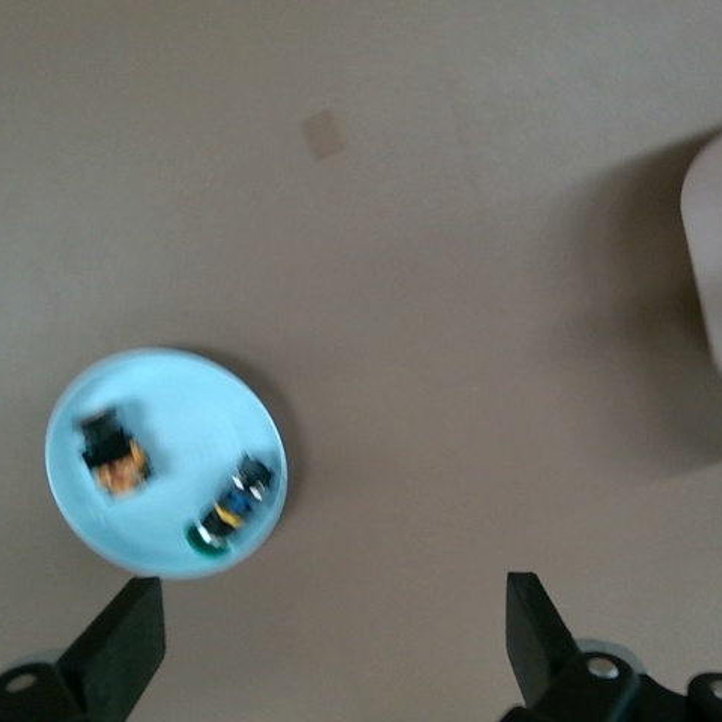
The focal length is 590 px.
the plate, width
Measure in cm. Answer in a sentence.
The real width of the plate is roughly 18.8 centimeters.
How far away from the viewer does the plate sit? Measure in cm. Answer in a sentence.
The image puts the plate at a depth of 45.4 centimeters.
